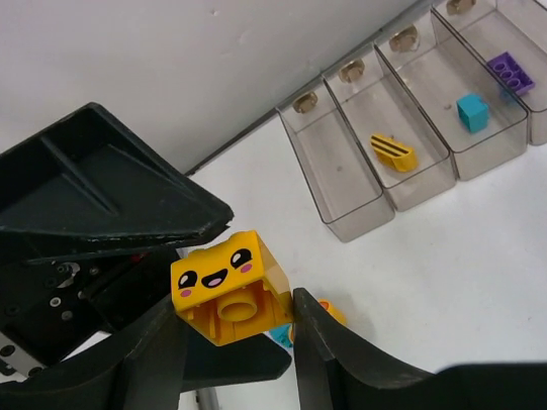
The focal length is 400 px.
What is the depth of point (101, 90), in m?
0.641
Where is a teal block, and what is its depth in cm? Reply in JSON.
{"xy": [471, 108], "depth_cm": 45.5}
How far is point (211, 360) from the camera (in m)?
0.186
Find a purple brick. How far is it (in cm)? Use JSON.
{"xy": [506, 66], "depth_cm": 46.4}
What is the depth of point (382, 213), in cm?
47.4
